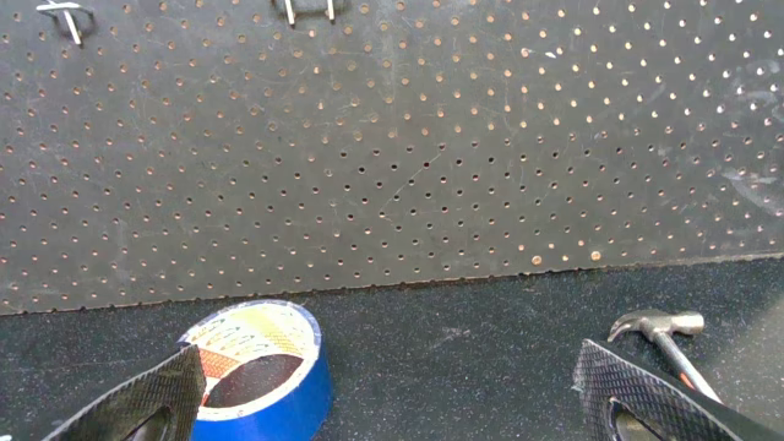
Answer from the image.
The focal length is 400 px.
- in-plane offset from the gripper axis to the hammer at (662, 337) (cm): right: 18, down: 12
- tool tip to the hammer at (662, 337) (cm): 26
